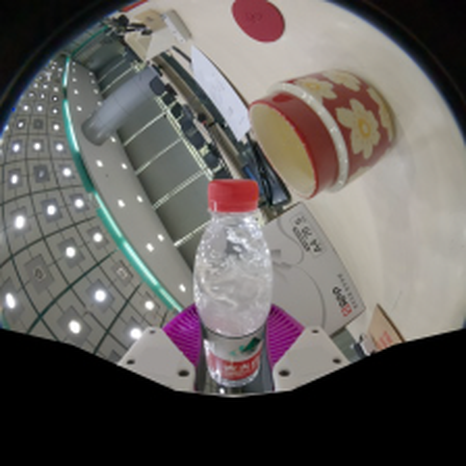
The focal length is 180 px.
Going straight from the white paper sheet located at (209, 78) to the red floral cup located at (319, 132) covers 46.5 centimetres.
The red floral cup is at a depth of 7.4 centimetres.
